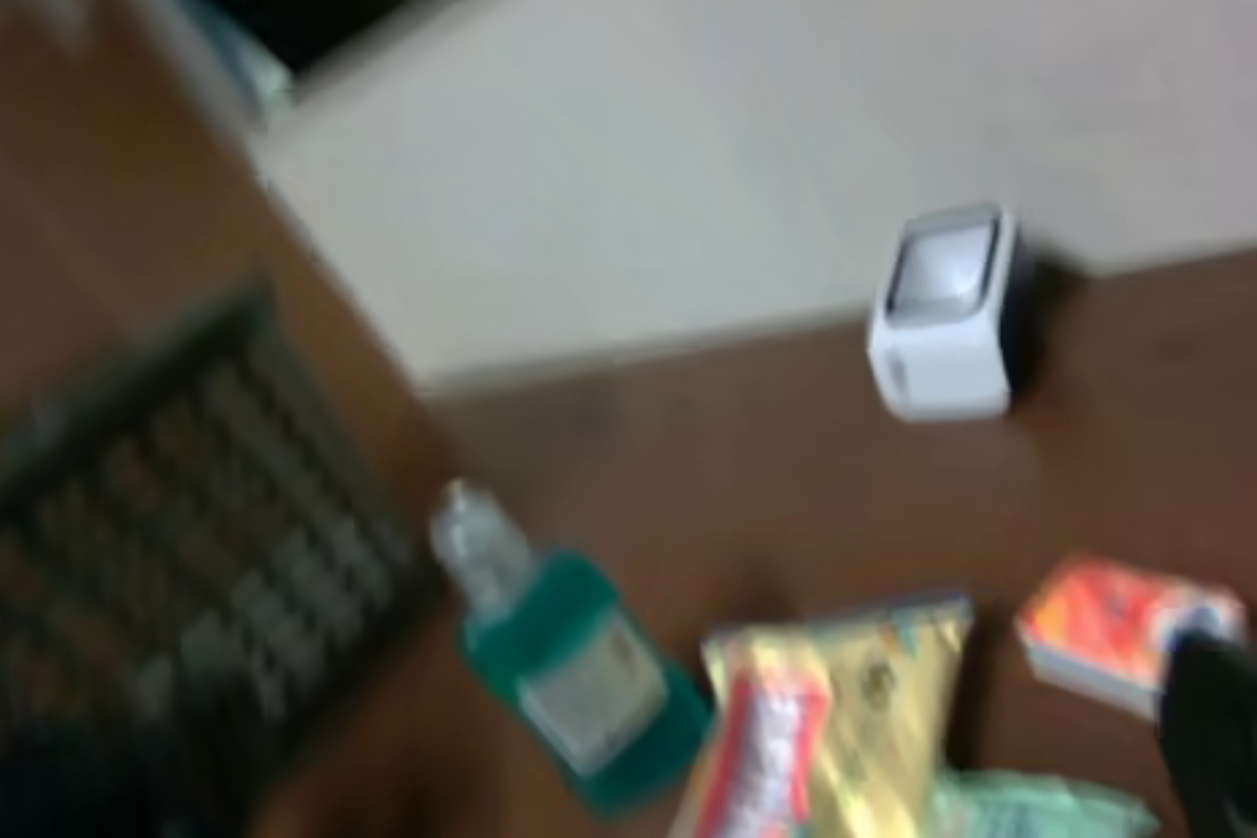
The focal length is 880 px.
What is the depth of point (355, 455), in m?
0.617
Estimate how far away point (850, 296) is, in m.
0.728
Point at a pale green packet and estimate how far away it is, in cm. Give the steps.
Location: (1028, 831)
Opposite edges: (928, 831), (1152, 831)
Size in pixels = 1152 - 928 = 224 px
Actual size ≈ 7.4 cm
Depth = focal length × actual size / size in pixels = 880 × 7.4 / 224 = 29.1 cm
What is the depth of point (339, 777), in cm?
56.1
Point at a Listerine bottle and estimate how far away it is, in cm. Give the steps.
Location: (566, 658)
Opposite edges: (494, 690), (612, 590)
Size in pixels = √((612 - 494)² + (690 - 590)²) = 155 px
Actual size ≈ 6.7 cm
Depth = focal length × actual size / size in pixels = 880 × 6.7 / 155 = 38.0 cm
